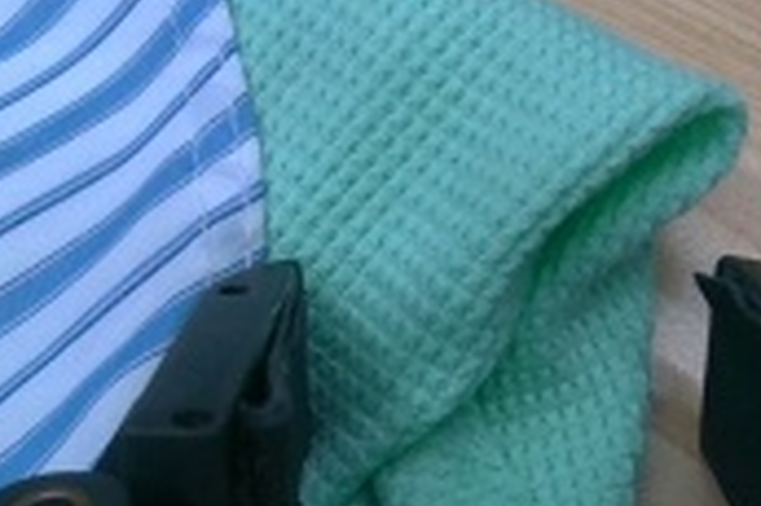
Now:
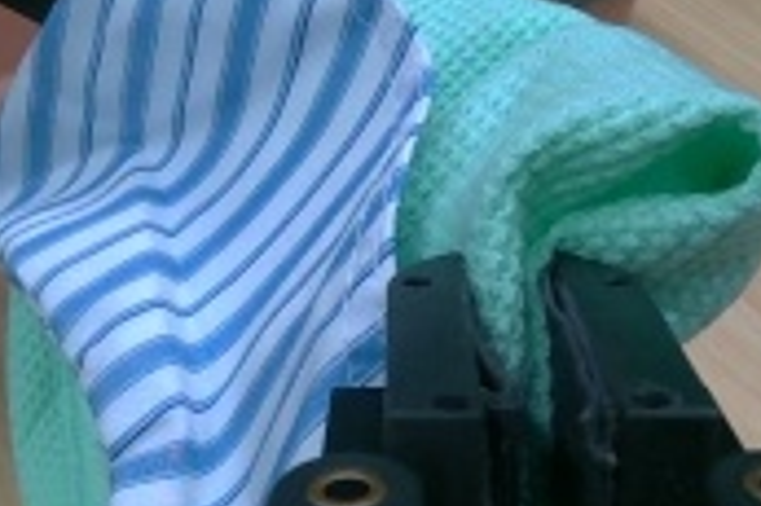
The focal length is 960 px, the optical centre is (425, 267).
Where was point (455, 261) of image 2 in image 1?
moved
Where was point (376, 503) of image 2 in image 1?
on the gripper
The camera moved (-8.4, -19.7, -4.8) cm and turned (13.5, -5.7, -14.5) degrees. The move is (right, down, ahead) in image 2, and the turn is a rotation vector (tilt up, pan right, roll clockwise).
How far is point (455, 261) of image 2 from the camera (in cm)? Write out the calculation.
Match in image 1: it moved, so can't triangulate
Depth ≈ 9.8 cm
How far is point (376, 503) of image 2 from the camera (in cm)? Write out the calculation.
Match in image 1: it moves with the camera, so can't triangulate
Depth ≈ 6.6 cm
